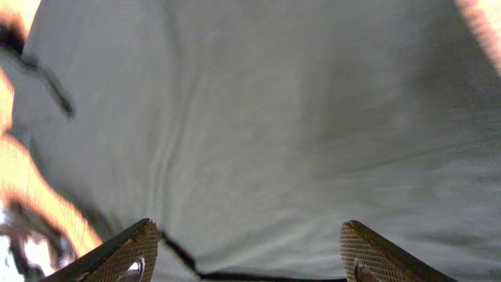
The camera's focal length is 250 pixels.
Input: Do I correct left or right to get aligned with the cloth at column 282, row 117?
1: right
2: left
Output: 1
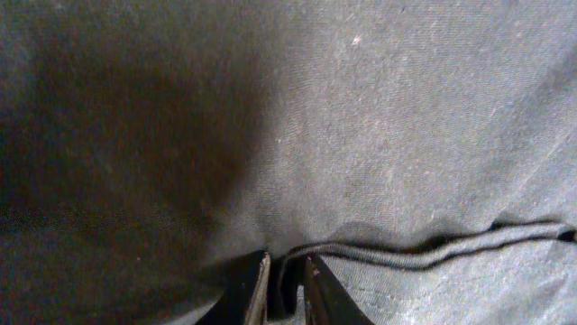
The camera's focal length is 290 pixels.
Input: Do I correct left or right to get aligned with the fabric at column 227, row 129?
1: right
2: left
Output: 2
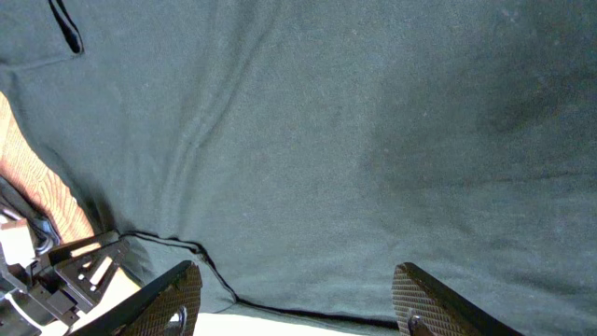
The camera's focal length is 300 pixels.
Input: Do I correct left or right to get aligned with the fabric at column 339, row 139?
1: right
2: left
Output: 1
